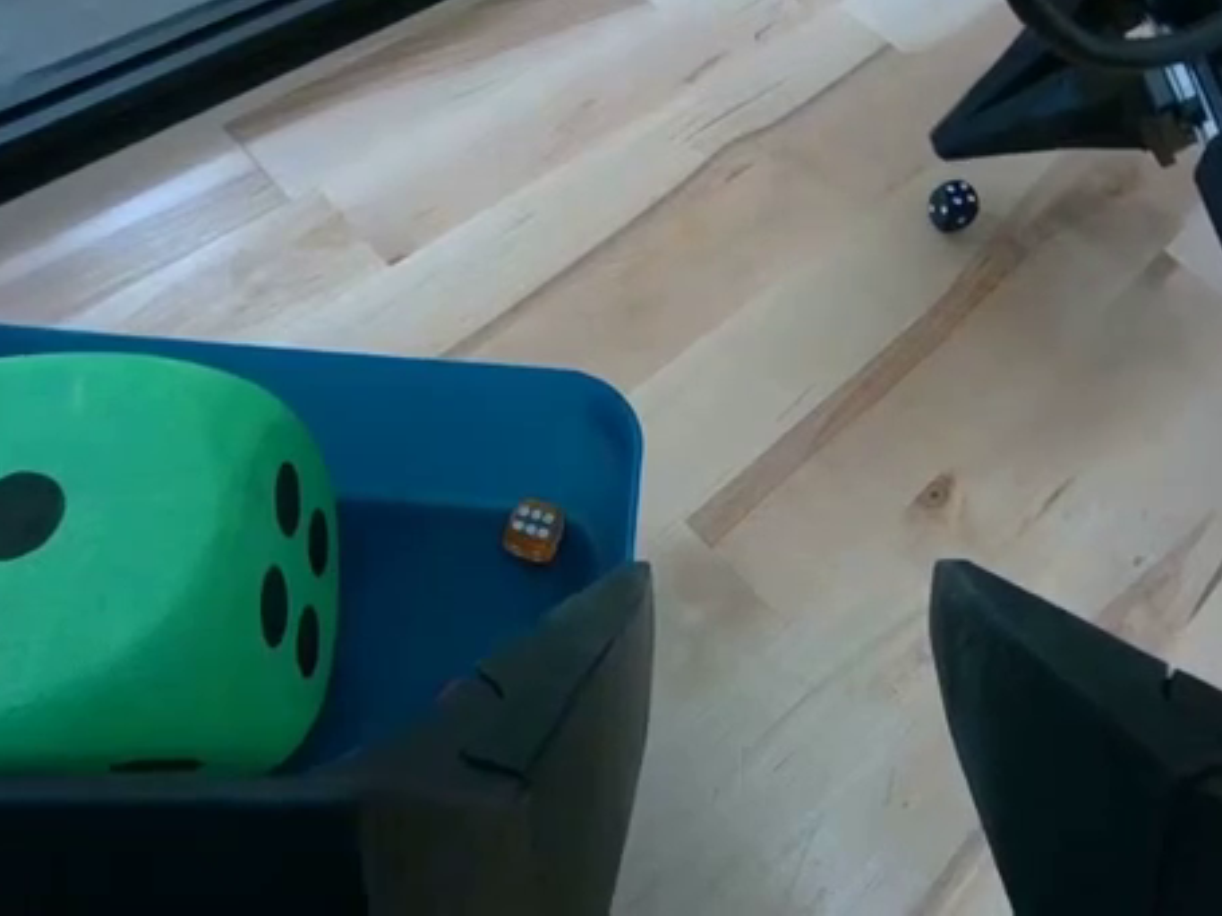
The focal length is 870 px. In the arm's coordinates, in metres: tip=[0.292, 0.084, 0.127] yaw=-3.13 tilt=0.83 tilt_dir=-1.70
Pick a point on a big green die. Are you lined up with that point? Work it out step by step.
Big green die: at (95, 509)
Spot straight below the gripper: (684, 749)
Offset right in the picture: about -0.121 m
Offset up in the picture: about 0.030 m
Picture right, in the arm's axes = (cos(yaw), sin(yaw)) = (cos(-3.13), sin(-3.13)) = (-1.000, -0.012)
Picture up, in the arm's axes = (-sin(yaw), cos(yaw)) = (0.012, -1.000)
Move = offset right * picture right + offset up * picture up = -0.121 * (-1.000, -0.012) + 0.030 * (0.012, -1.000) = (0.121, -0.029) m
Target = tip + move = (0.292, 0.084) + (0.121, -0.029) = (0.413, 0.055) m
Distance to move = sqrt(0.121^2 + (-0.029)^2) = 0.124 m
Lined up (within 0.02 m)? 0.124 >= 0.02, so no
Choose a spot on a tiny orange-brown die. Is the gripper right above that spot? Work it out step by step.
Tiny orange-brown die: at (535, 527)
Spot straight below the gripper: (684, 749)
Offset right in the picture: about -0.044 m
Offset up in the picture: about 0.058 m
Picture right, in the arm's axes = (cos(yaw), sin(yaw)) = (cos(-3.13), sin(-3.13)) = (-1.000, -0.012)
Picture up, in the arm's axes = (-sin(yaw), cos(yaw)) = (0.012, -1.000)
Move = offset right * picture right + offset up * picture up = -0.044 * (-1.000, -0.012) + 0.058 * (0.012, -1.000) = (0.045, -0.057) m
Target = tip + move = (0.292, 0.084) + (0.045, -0.057) = (0.337, 0.027) m
Distance to move = sqrt(0.045^2 + (-0.057)^2) = 0.073 m
Lined up (within 0.02 m)? 0.073 >= 0.02, so no
